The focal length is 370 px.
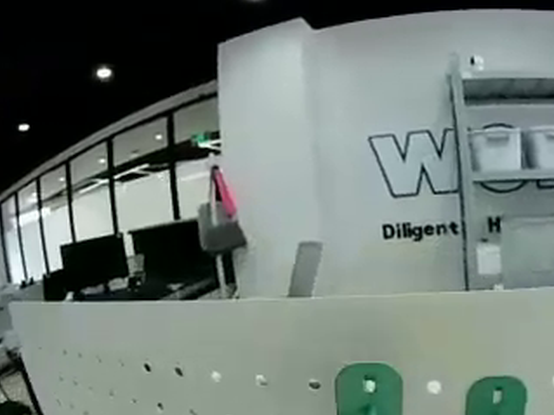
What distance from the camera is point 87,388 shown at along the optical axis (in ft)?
0.737

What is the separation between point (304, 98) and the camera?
2.456 meters

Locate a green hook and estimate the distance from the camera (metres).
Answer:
(369,407), 0.130 metres

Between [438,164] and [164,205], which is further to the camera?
[164,205]

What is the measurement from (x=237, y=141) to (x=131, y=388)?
2558 mm

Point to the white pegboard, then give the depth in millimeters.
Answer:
[157, 386], 186 millimeters

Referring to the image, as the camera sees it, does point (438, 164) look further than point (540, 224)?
Yes

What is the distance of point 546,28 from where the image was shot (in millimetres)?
1950

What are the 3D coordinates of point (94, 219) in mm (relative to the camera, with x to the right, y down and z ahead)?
(-2469, 50, 4515)

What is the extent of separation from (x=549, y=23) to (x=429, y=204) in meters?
1.737

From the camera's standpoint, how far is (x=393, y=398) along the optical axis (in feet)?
0.415

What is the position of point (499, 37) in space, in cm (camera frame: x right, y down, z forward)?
(147.3, -132.9, 211.0)

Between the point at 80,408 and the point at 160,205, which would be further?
the point at 160,205

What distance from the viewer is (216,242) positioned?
8.473 feet

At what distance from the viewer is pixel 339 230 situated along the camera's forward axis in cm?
261.8

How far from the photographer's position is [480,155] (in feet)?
5.603

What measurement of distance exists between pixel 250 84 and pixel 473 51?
5.266 feet

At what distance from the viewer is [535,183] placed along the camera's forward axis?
1968mm

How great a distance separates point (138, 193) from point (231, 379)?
4.283 meters
